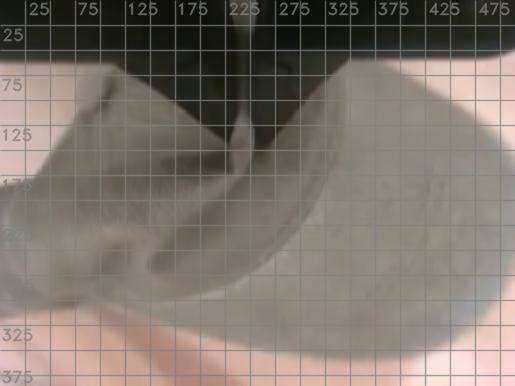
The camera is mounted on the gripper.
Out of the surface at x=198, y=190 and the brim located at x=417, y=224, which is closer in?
The surface at x=198, y=190, it seems.
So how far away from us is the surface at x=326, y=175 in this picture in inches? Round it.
Its depth is about 6 in.
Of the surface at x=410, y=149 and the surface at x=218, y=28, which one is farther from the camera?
The surface at x=410, y=149 is the more distant one.
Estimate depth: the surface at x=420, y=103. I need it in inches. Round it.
Somewhere near 6 in.
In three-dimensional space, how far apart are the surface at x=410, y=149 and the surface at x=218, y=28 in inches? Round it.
approx 5 in
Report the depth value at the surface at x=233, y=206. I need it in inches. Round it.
I'd say 5 in.
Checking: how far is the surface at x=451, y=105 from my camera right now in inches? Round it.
The camera is 7 in from the surface at x=451, y=105.
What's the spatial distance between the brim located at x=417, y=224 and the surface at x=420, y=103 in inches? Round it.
approx 2 in
